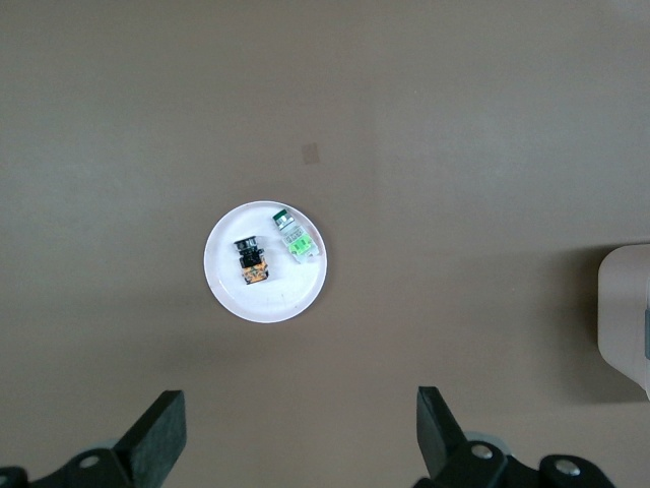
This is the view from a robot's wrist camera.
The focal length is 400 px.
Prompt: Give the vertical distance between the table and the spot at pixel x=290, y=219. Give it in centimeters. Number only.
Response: 2.6

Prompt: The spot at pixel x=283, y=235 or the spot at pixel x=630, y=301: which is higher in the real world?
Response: spot at pixel x=630, y=301

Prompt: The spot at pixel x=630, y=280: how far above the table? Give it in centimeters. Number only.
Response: 10.4

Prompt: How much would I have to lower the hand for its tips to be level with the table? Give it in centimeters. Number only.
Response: 44.7

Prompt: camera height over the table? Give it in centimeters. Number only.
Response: 60.5

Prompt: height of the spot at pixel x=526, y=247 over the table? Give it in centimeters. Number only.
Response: 0.0

